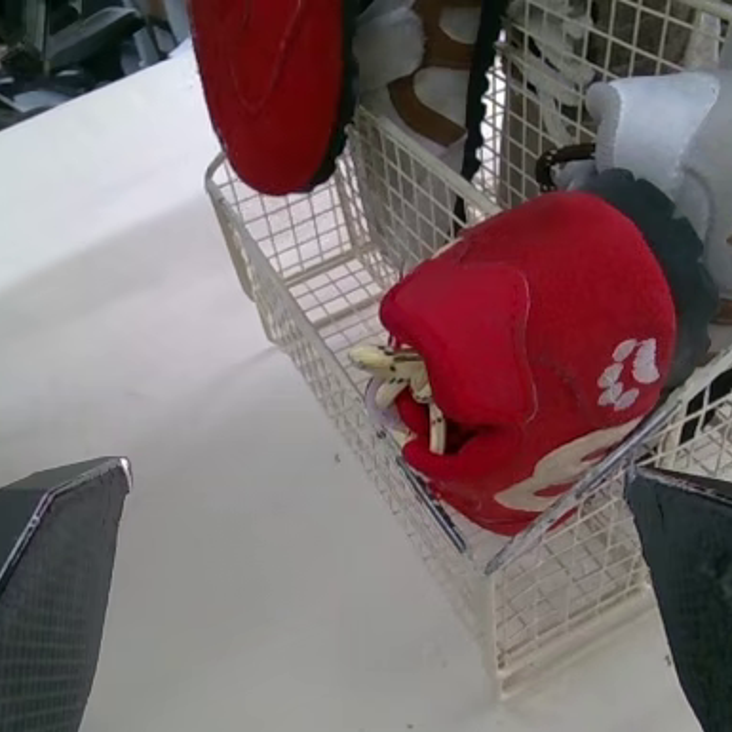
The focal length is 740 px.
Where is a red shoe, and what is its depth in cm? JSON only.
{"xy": [276, 57], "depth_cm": 26.7}
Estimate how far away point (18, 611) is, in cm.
6.8
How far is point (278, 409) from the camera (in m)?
0.378
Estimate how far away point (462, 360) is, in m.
0.176
